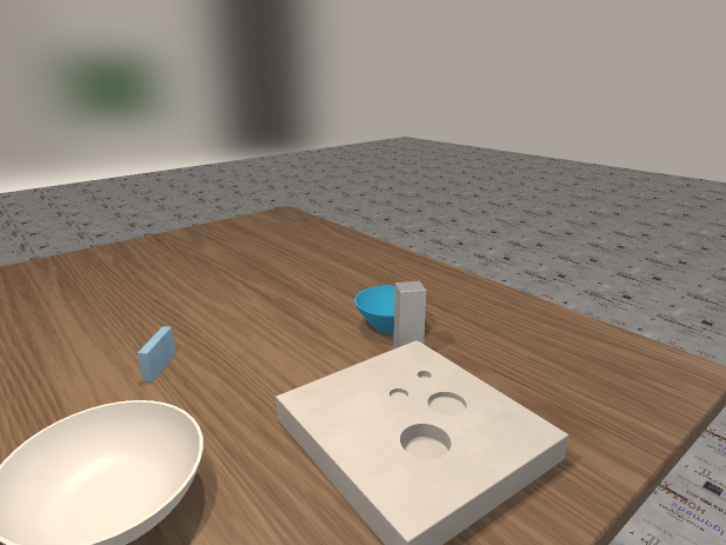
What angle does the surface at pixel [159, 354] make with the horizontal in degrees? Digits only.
90
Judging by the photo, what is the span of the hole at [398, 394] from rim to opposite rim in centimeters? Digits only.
2
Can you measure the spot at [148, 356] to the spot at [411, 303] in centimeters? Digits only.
33
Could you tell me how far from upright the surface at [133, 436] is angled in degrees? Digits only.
44
